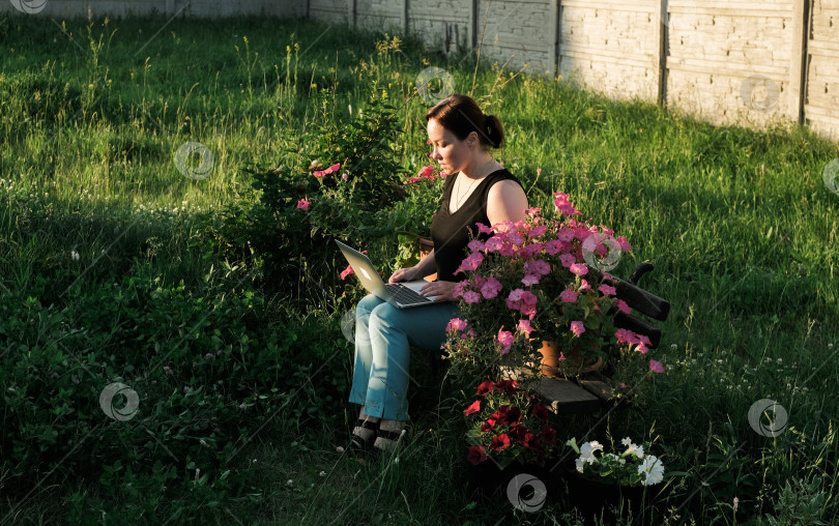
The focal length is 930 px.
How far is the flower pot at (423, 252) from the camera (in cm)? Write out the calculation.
Edges: (425, 238), (429, 280)
Real size ≈ 20.5 cm
Apparent size = sqrt((429 - 425)^2 + (280 - 238)^2) = 42 px
Depth = focal length * real size / apparent size = 930 * 20.5 / 42 = 453.9 cm
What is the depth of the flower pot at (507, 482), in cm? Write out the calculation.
Edges: (466, 478), (559, 489)
Real size ≈ 32.9 cm
Apparent size = sqrt((559 - 466)^2 + (489 - 478)^2) = 94 px
Depth = focal length * real size / apparent size = 930 * 32.9 / 94 = 325.5 cm
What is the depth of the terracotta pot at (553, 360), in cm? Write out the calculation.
Edges: (538, 350), (597, 369)
Real size ≈ 23.4 cm
Apparent size = sqrt((597 - 538)^2 + (369 - 350)^2) = 62 px
Depth = focal length * real size / apparent size = 930 * 23.4 / 62 = 351.0 cm
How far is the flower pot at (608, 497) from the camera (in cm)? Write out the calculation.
Edges: (564, 480), (642, 500)
Real size ≈ 27.1 cm
Apparent size = sqrt((642 - 564)^2 + (500 - 480)^2) = 81 px
Depth = focal length * real size / apparent size = 930 * 27.1 / 81 = 311.1 cm
